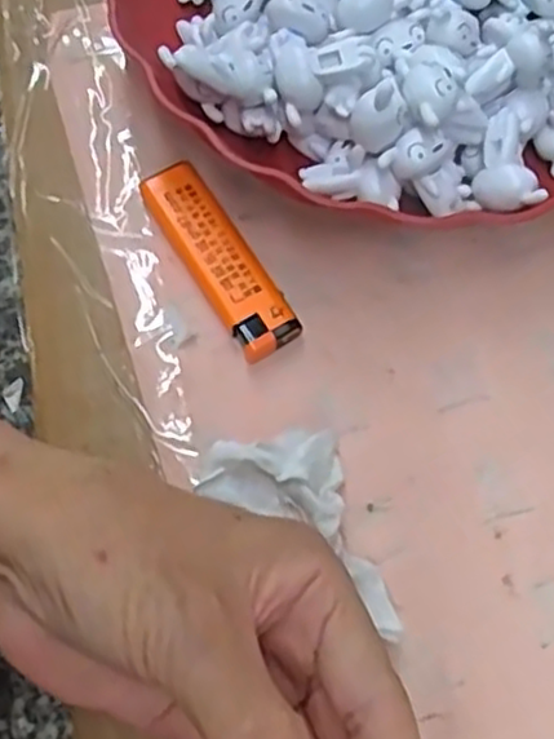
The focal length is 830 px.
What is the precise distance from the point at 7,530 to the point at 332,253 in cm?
15.8

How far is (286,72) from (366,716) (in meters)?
0.208

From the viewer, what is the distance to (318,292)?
1.019ft

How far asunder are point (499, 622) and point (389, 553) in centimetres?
4.1

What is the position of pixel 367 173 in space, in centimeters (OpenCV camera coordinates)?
(3.3, -7.1, 29.6)

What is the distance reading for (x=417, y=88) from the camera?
0.280m

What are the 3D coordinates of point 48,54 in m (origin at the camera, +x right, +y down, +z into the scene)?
(-0.095, -0.131, 0.338)

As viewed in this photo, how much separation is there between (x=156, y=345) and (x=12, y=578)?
0.105 metres

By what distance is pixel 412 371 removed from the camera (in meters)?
0.301

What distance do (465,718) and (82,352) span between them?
0.177 meters

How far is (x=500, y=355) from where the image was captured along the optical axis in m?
0.305

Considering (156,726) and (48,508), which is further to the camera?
(156,726)

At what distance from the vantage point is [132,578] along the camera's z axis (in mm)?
204

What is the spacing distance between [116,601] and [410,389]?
0.138 m

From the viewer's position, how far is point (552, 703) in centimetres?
26.9

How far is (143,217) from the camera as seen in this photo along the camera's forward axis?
1.047 ft

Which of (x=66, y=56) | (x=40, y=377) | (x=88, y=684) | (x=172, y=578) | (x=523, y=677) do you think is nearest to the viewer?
(x=172, y=578)

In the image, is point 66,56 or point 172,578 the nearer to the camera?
point 172,578

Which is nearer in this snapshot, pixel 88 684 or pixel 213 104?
pixel 88 684

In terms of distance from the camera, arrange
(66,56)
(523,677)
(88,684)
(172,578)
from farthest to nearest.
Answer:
(66,56) → (523,677) → (88,684) → (172,578)

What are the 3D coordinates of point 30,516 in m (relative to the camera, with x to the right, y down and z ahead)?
(-0.062, 0.037, 0.217)

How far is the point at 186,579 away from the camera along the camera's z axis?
0.204 meters

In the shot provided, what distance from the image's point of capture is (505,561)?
28.2 cm
